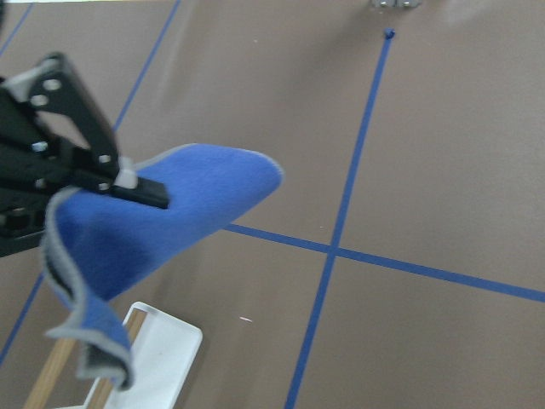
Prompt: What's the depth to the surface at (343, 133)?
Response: 527 mm.

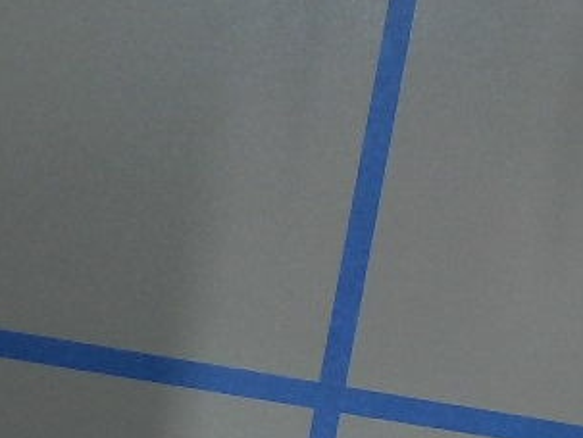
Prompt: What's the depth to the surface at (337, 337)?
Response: 333 mm.

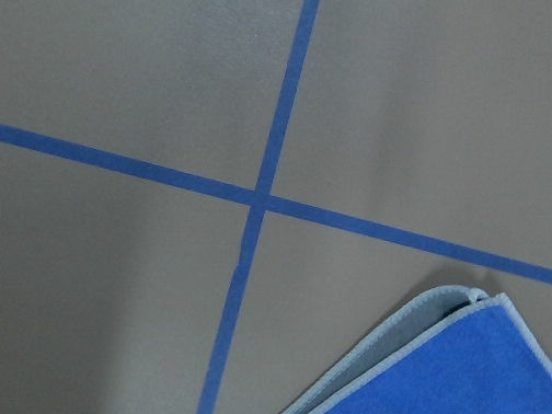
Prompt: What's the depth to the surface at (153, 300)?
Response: 315 mm.

